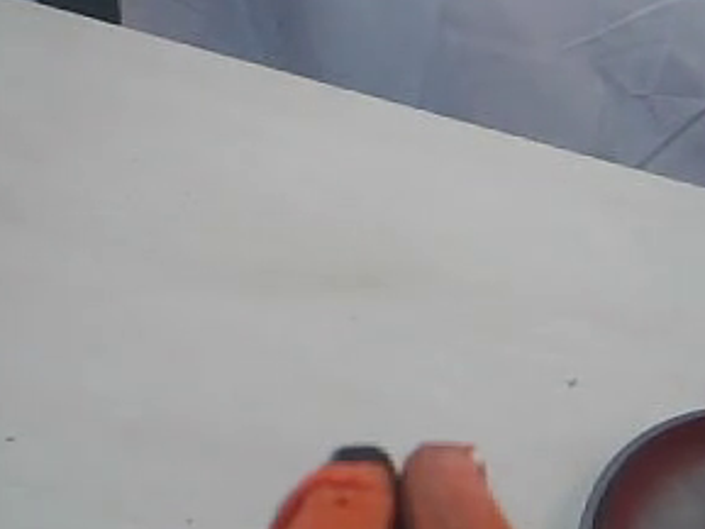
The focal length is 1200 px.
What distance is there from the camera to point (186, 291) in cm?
49.9

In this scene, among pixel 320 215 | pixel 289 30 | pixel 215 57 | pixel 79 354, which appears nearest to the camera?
pixel 79 354

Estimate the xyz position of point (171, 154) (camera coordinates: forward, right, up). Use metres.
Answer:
(0.594, -0.089, 0.054)

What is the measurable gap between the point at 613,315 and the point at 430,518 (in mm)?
477

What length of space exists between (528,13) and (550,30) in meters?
0.02

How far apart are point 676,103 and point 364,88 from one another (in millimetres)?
226

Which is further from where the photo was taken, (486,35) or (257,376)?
(486,35)

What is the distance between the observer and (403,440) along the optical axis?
44.9 cm

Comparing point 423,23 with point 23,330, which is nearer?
point 23,330

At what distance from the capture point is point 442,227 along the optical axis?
596 mm

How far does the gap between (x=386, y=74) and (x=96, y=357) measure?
1.563 feet

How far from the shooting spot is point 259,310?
1.636 ft

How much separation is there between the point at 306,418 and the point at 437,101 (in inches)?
18.53

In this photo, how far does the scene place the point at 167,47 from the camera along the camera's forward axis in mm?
705

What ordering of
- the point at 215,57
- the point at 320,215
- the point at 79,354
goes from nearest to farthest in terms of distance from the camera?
the point at 79,354 → the point at 320,215 → the point at 215,57

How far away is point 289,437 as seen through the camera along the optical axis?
43.6 centimetres

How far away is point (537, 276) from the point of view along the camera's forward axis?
1.888 ft

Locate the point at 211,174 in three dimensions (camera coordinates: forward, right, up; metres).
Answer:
(0.586, -0.069, 0.044)

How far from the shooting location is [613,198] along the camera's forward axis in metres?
0.67

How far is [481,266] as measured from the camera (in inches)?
22.53

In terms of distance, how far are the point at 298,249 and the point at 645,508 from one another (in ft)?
0.65

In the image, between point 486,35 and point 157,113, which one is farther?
point 486,35

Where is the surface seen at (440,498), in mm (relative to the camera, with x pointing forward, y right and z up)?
(103, 8, -20)
